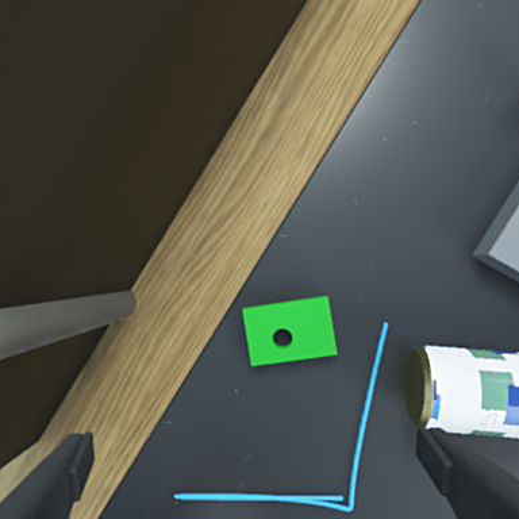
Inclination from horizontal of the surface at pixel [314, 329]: 0°
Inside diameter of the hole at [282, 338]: 0.7 inches
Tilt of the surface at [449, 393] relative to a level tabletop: 6°
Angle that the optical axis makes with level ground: 88°
